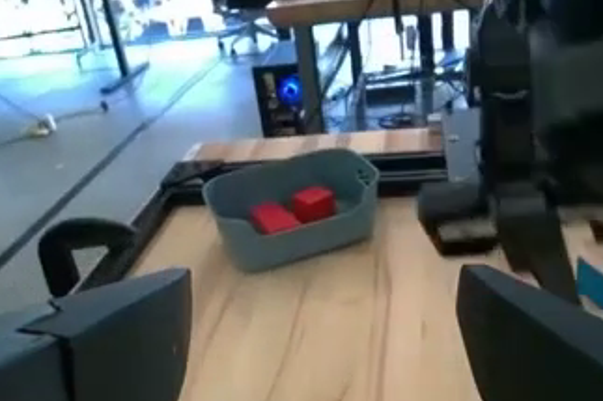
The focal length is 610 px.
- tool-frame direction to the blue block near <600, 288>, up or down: Down.
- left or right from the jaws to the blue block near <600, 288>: Right.
